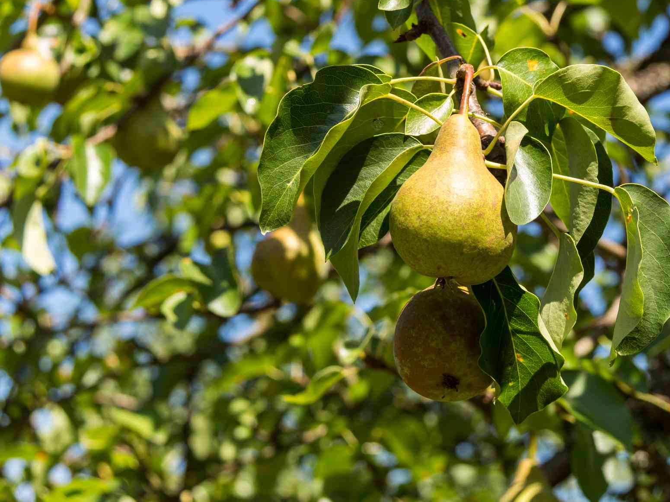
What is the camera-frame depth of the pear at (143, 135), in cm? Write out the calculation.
Edges: (118, 157), (172, 120)
Actual size across the line of sight ≈ 4.5 cm
Size in the image = √((172 - 118)² + (157 - 120)²) = 65 px
Focal length ≈ 3070 px
Depth = focal length · actual size / size in the image = 3070 · 4.5 / 65 = 212.5 cm
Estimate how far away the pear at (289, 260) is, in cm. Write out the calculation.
Edges: (257, 286), (317, 231)
Actual size across the line of sight ≈ 4.8 cm
Size in the image = √((317 - 257)² + (286 - 231)²) = 81 px
Depth = focal length · actual size / size in the image = 3070 · 4.8 / 81 = 181.9 cm
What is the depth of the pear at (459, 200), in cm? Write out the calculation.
Edges: (459, 113), (459, 284)
Actual size across the line of sight ≈ 7.3 cm
Size in the image = 284 - 113 = 171 px
Depth = focal length · actual size / size in the image = 3070 · 7.3 / 171 = 131.1 cm
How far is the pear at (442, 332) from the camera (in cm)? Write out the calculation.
Edges: (442, 278), (442, 401)
Actual size across the line of sight ≈ 5.4 cm
Size in the image = 401 - 278 = 123 px
Depth = focal length · actual size / size in the image = 3070 · 5.4 / 123 = 134.8 cm
